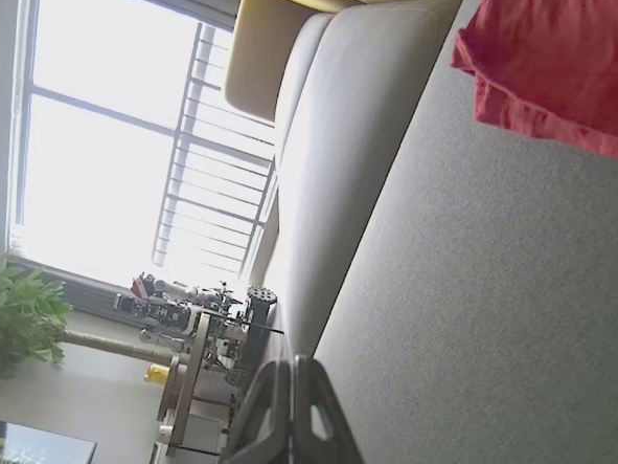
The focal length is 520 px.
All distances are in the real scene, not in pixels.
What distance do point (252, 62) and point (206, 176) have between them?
1508 millimetres

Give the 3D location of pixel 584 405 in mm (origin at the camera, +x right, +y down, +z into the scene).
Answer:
(95, 59, 174)

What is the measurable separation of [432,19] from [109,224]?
13.363 feet

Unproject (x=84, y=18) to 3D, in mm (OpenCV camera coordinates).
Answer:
(-1554, -1452, 3798)

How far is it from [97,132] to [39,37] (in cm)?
71.5

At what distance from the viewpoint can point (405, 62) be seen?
684 mm

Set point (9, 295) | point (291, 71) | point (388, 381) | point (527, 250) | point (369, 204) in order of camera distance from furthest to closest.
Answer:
point (9, 295), point (291, 71), point (369, 204), point (388, 381), point (527, 250)

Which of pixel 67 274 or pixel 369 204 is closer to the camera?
pixel 369 204

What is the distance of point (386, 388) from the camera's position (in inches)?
12.29

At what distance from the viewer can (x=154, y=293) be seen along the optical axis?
3.341 metres

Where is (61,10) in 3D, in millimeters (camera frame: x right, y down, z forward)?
(-1703, -1497, 3774)

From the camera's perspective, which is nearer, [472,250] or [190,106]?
[472,250]

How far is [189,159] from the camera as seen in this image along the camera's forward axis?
417.8 cm

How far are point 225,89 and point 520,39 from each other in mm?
2896

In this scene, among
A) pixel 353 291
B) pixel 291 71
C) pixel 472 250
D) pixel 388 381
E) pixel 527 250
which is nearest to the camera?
pixel 527 250

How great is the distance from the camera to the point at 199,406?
10.771 feet

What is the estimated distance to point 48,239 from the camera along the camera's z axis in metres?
4.346

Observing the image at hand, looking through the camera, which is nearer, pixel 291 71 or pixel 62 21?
pixel 291 71

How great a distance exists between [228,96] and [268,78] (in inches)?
9.76

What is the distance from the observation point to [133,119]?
13.275 ft

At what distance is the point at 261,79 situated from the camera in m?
2.906

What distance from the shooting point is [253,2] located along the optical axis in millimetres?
2737

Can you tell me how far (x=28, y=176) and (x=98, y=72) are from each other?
3.342 ft
